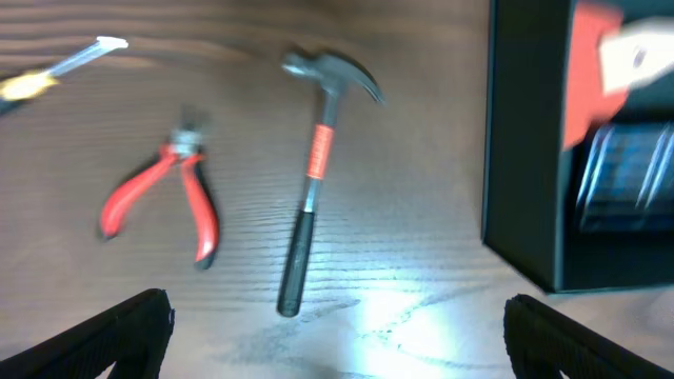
In photo terms, if a rope tied to the red-handled pliers @ (x=179, y=152) is pulled rightwards, does the red-handled pliers @ (x=179, y=152) move away from the centre or toward the centre? Toward the centre
Because of the red-handled pliers @ (x=179, y=152), which side of the frame is the safe lane, left or right? Right
In OpenGL-style texture coordinates with v = 0 at the bottom of the image, which has the greater v, the hammer @ (x=329, y=68) or the red-handled pliers @ (x=179, y=152)? The hammer
Counting pixel columns from the left edge, does the screwdriver @ (x=26, y=85) come after the middle column? No
Seen from behind a backlit sign showing this photo, does the hammer @ (x=329, y=68) appear to the right or left of the screwdriver @ (x=26, y=85)? Left
